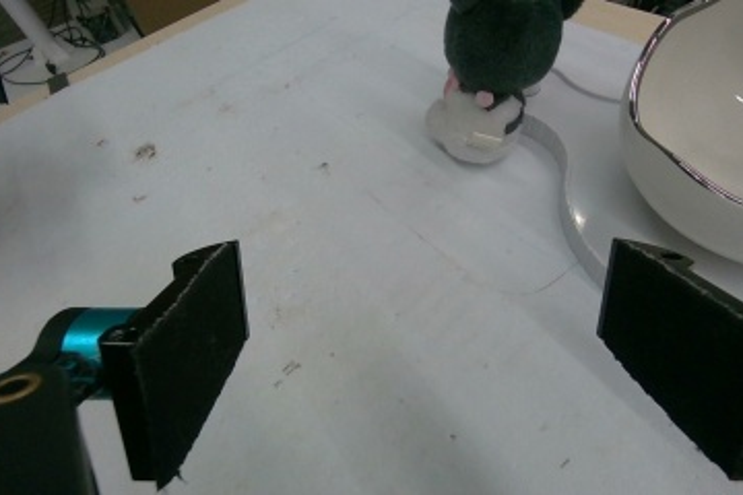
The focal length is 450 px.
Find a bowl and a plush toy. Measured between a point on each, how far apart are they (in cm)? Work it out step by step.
Bowl: at (717, 104), depth: about 22.6 cm
Plush toy: at (502, 31), depth: about 21.7 cm
Difference across the image: about 11.6 cm
Depth difference = 22.6 - 21.7 = 0.9 cm
Distance = sqrt(difference across the image^2 + depth difference^2) = sqrt(11.6^2 + 0.9^2) = 11.6 cm
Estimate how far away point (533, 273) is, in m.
0.230
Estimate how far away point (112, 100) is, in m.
0.419
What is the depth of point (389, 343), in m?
0.219
